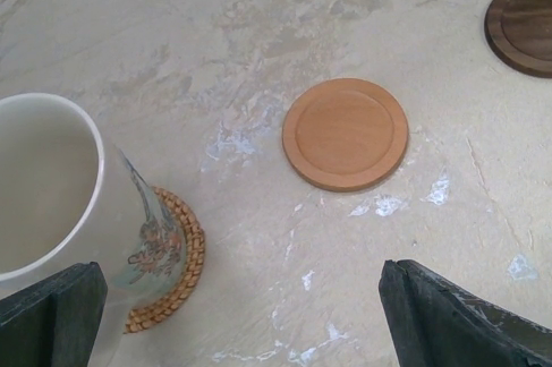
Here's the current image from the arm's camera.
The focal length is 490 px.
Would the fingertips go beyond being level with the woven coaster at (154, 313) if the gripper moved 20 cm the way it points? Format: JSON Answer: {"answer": true}
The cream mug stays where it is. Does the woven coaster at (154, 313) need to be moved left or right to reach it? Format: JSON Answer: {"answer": "left"}
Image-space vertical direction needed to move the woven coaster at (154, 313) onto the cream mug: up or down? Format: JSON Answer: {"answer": "up"}
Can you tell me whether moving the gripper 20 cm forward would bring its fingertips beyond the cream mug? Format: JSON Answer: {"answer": true}
